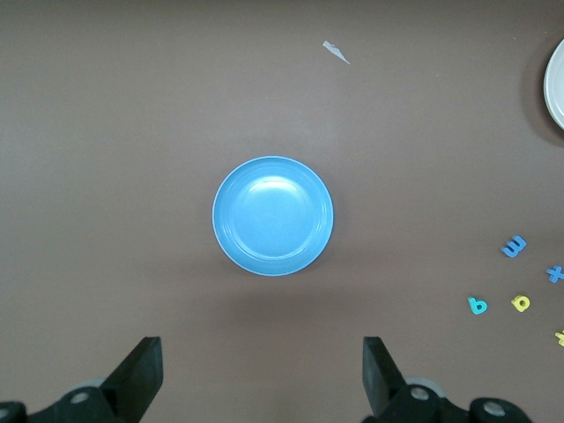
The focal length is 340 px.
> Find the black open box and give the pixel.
black open box not visible
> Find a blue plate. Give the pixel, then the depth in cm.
274,216, 57 cm
